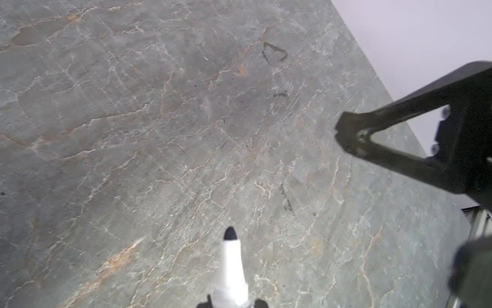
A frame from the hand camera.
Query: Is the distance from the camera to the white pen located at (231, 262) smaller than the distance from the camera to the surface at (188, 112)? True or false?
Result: True
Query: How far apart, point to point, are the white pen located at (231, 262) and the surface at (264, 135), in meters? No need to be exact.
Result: 0.24
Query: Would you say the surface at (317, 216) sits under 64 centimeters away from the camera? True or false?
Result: True
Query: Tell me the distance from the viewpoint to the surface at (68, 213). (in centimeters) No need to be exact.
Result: 18
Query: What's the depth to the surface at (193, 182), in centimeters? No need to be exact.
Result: 24
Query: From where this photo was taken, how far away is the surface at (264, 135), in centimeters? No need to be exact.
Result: 31
